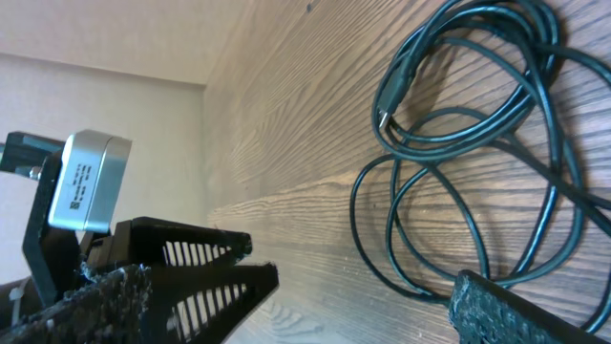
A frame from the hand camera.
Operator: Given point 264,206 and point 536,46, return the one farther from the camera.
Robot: Point 264,206.
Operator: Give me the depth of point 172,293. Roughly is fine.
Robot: 139 mm.
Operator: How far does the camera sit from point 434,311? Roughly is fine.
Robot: 219 mm.
